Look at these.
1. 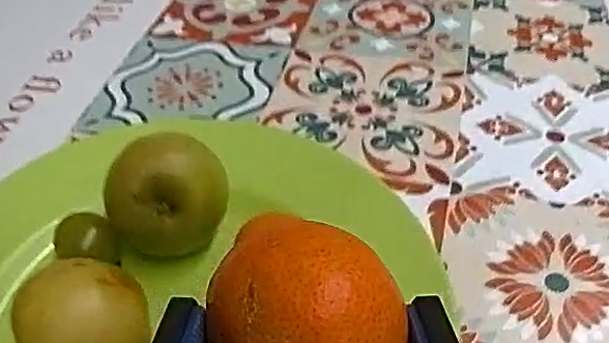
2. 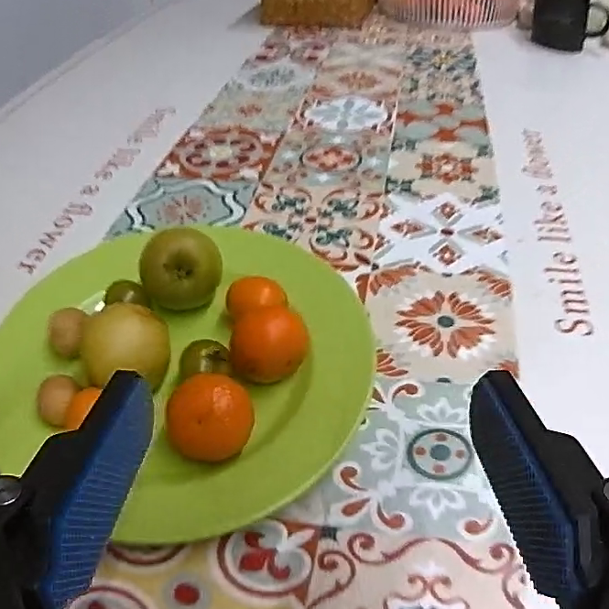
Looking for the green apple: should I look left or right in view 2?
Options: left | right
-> left
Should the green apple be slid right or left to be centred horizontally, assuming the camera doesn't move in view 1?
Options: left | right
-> right
